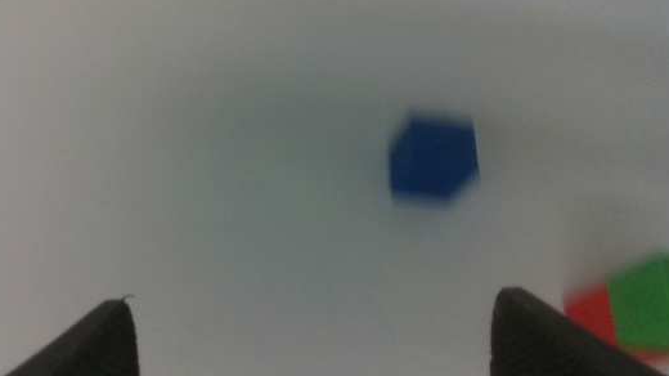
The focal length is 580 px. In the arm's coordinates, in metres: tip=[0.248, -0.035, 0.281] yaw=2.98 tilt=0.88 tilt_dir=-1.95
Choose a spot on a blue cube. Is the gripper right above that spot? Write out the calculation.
Blue cube: at (434, 157)
Where the gripper would land: below the picture
Gap right in the picture: about 0.158 m
Gap up in the picture: about 0.190 m
Picture right, in the arm's axes = (cos(yaw), sin(yaw)) = (cos(2.98), sin(2.98)) = (-0.987, 0.161)
Picture up, in the arm's axes = (-sin(yaw), cos(yaw)) = (-0.161, -0.987)
Move = gap right * picture right + gap up * picture up = 0.158 * (-0.987, 0.161) + 0.190 * (-0.161, -0.987) = (-0.187, -0.162) m
Target = tip + move = (0.248, -0.035) + (-0.187, -0.162) = (0.061, -0.197) m
Length of the move = sqrt((-0.187)^2 + (-0.162)^2) = 0.247 m
Lined up (within 0.02 m)? 0.247 >= 0.02, so no
